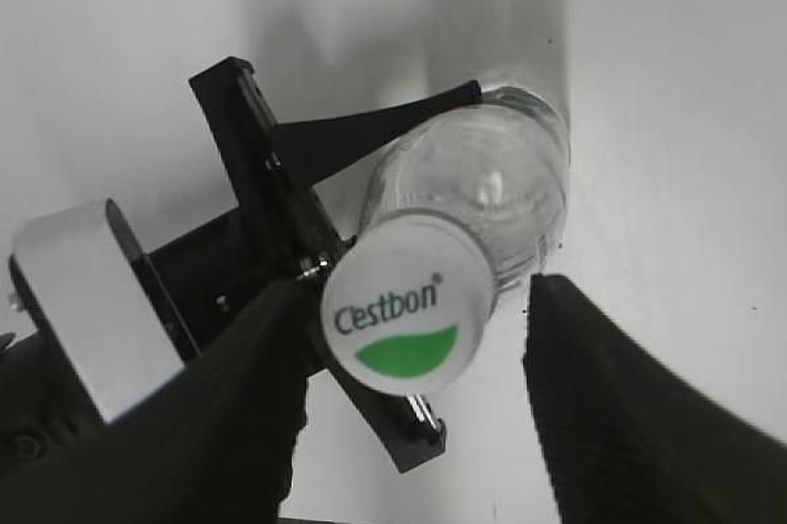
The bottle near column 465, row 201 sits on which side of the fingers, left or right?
right
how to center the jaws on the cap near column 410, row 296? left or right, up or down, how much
left 1 mm; up 2 mm
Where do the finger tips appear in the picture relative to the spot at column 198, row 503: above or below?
above
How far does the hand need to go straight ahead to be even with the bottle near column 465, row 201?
46 mm
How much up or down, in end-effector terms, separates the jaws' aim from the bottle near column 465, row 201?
up 4 mm
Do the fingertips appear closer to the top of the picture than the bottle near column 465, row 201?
no
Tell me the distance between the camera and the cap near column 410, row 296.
127 mm
